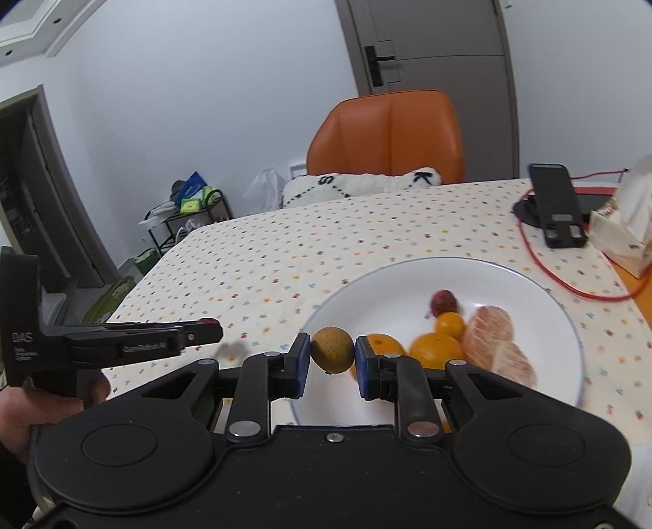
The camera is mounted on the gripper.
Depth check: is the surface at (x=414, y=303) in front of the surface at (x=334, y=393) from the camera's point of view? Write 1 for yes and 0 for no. 0
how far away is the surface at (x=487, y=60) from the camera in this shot It's 119.7 cm away.
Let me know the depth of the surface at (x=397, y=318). It's about 26.0 cm away.
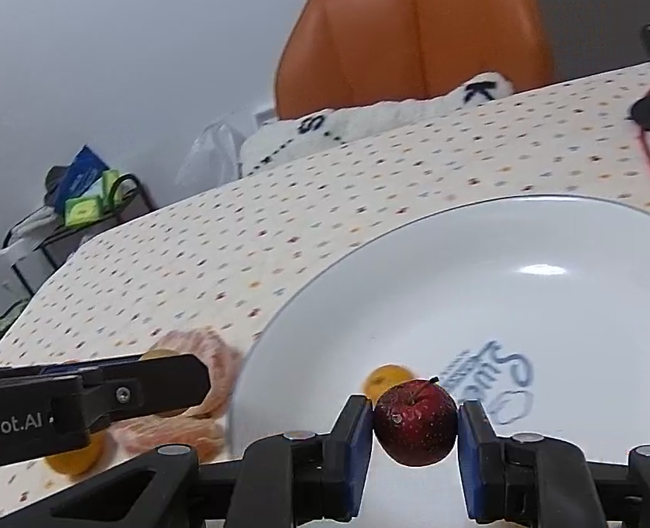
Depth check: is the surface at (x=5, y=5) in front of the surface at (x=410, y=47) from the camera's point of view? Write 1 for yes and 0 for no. 0
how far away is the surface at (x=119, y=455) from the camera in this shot It's 30.6 cm away.
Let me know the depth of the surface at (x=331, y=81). It's about 90.6 cm away.
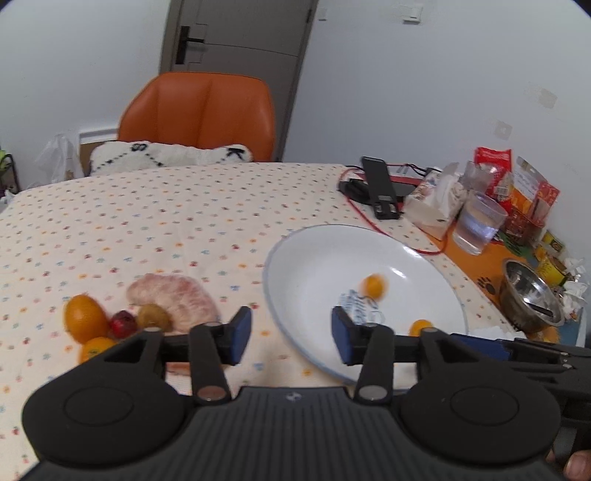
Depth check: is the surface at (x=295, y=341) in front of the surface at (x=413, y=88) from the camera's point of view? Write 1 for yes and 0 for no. 1
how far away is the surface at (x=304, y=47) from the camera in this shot It's 143.6 cm away.
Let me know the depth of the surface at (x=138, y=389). It's about 5.4 cm away.
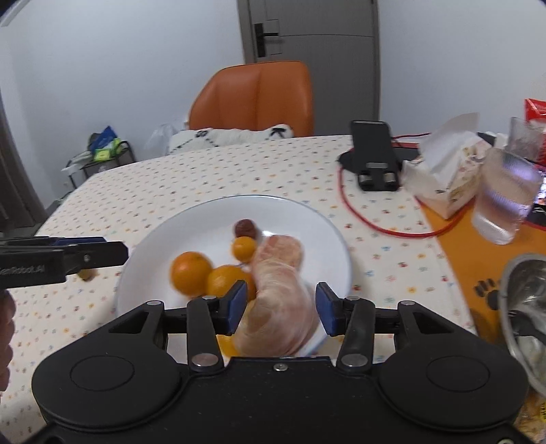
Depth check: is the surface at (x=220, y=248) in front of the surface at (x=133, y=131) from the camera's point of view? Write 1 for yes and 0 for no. 1
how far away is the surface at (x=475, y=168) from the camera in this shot It's 25.2 cm away.
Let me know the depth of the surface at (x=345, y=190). It's about 34.4 cm away.
